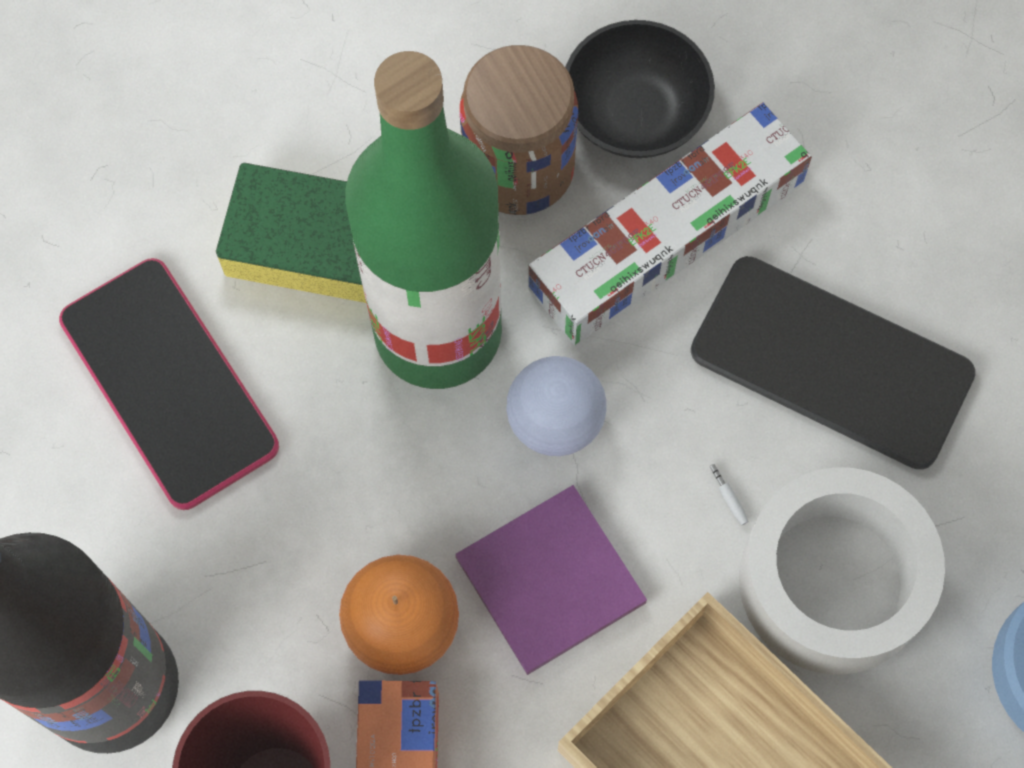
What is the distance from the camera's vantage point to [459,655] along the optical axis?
40.42 inches

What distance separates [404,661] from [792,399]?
0.273m

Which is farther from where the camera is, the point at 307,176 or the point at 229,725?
the point at 307,176

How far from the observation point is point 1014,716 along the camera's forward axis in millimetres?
1003

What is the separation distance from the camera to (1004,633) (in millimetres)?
1005

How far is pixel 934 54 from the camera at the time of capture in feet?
3.775

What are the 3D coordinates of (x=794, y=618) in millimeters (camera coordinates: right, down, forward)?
(151, 125, 984)

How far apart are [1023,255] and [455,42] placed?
0.371 meters

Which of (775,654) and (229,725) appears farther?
(775,654)

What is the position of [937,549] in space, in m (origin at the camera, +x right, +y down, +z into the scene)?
(0.230, 0.089, 0.996)

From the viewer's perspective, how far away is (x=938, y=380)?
107.0cm

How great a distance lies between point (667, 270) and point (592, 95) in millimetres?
130

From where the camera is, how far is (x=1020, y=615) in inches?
39.31

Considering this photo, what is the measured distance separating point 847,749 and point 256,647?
0.329 meters

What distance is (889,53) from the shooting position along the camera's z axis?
1.151 meters

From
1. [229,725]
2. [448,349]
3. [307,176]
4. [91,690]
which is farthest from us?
[307,176]

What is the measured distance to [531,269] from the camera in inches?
41.91
